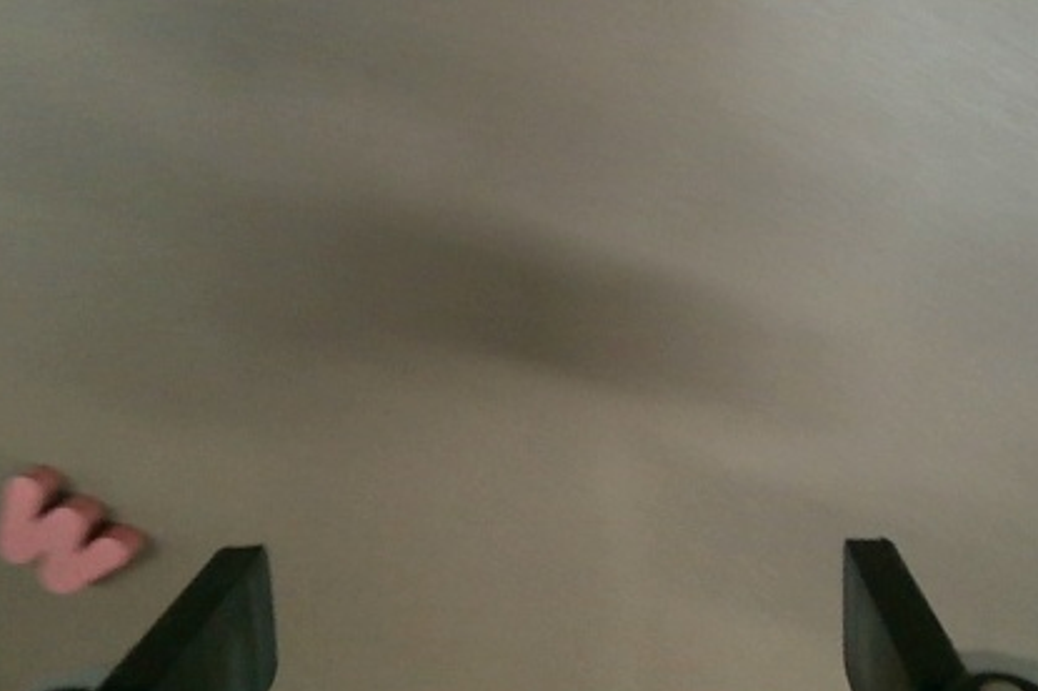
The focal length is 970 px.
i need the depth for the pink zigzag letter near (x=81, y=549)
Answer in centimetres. 25.5 cm.
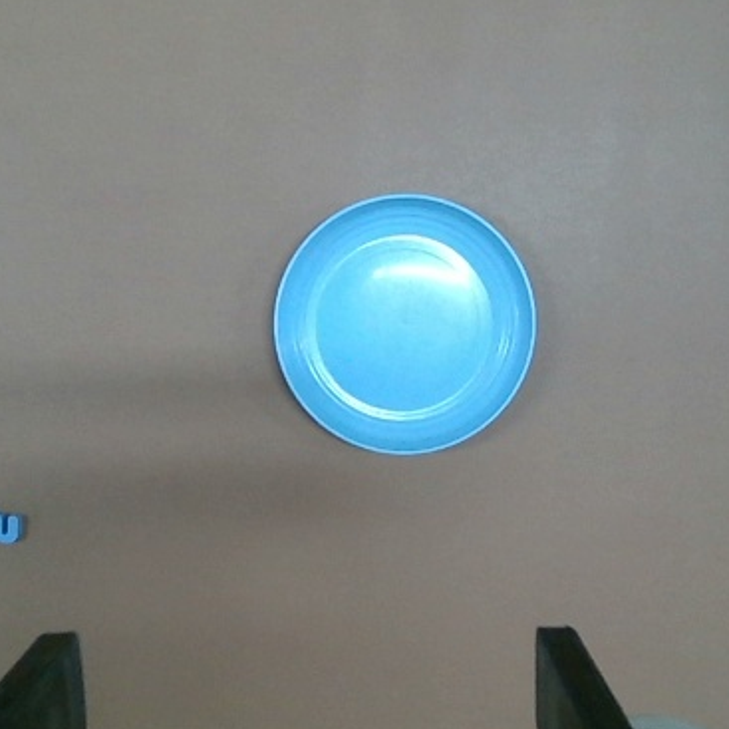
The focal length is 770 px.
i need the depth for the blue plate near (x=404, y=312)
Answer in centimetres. 59.6 cm.
